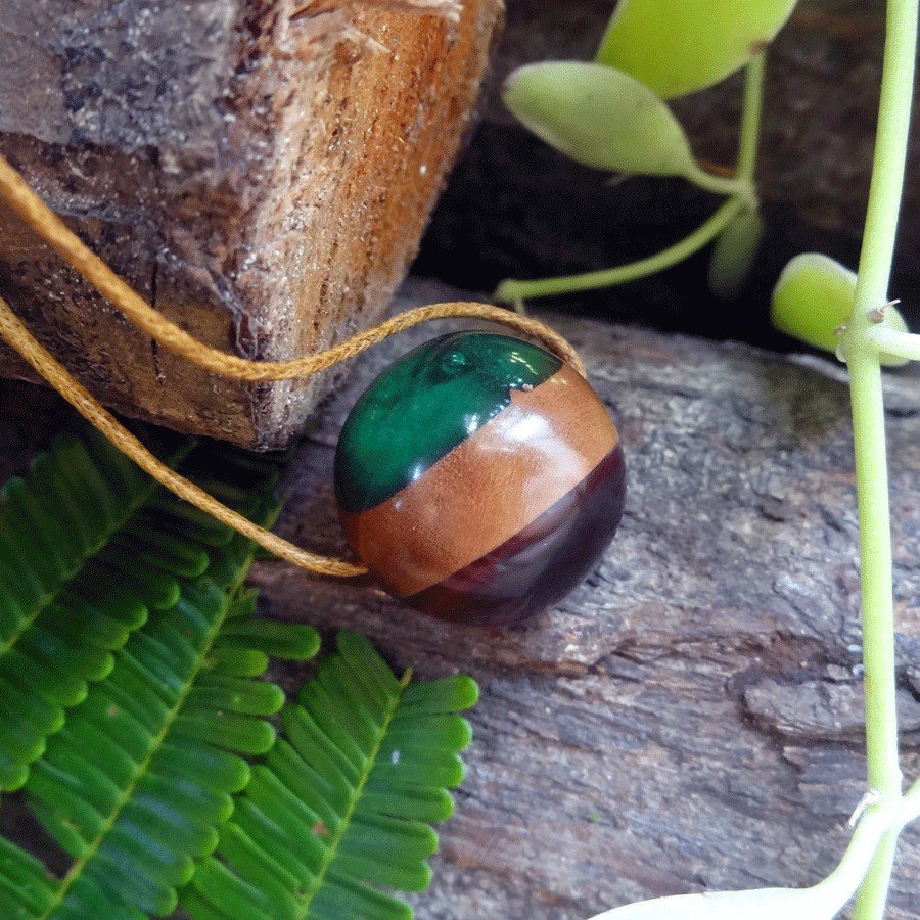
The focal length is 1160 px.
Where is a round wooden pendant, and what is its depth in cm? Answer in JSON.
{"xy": [478, 477], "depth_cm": 7.7}
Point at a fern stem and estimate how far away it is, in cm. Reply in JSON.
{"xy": [355, 797], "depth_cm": 8.8}
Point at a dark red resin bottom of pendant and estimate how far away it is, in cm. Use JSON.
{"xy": [537, 556], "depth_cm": 7.9}
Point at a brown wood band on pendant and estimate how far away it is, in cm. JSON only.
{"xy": [500, 500], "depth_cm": 7.7}
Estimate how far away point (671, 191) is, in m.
0.121
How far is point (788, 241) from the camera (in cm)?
12.0
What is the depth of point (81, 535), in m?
0.094
